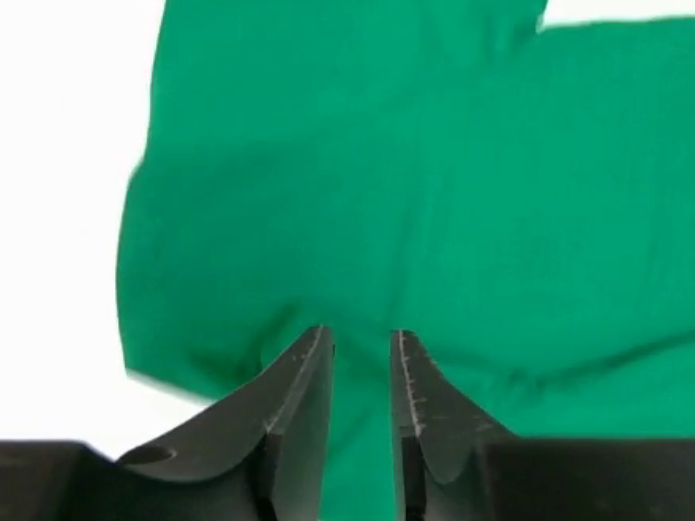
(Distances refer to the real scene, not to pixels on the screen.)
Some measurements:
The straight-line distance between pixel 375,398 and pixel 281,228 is 121 millimeters.
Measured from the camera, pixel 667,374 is 400 millimeters away.
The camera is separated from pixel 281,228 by 323 millimeters.
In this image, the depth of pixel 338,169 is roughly 317 millimeters.
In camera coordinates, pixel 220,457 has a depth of 74 millimeters.
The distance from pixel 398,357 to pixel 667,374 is 352 millimeters.
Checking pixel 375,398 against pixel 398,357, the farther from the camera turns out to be pixel 375,398.
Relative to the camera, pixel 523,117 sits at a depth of 325 millimeters.
